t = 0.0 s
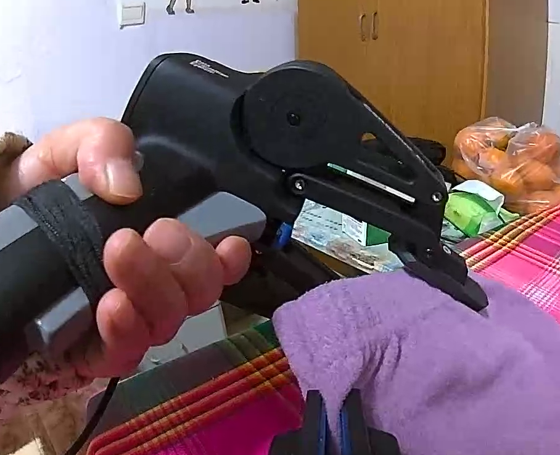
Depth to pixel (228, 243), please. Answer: 0.127 m
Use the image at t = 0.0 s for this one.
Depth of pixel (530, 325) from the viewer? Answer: 0.171 m
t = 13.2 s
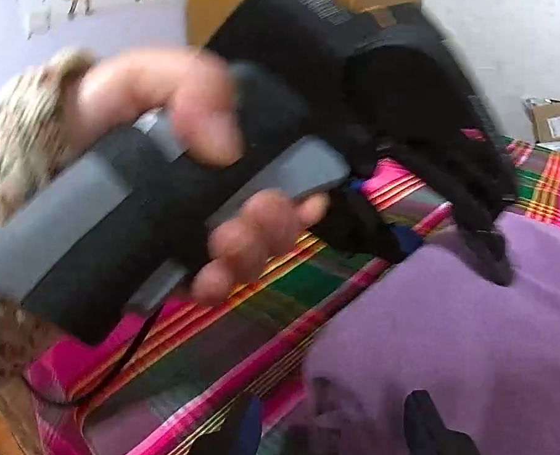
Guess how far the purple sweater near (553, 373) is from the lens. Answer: 0.118 m
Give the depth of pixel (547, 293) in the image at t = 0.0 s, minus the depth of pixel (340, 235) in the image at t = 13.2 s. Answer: 0.037 m
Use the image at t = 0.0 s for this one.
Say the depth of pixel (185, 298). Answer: 0.103 m
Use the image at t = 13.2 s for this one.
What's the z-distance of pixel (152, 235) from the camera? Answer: 0.089 m
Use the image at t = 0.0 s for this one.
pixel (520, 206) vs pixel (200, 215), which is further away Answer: pixel (520, 206)
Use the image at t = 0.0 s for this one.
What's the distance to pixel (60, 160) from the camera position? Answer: 0.108 m
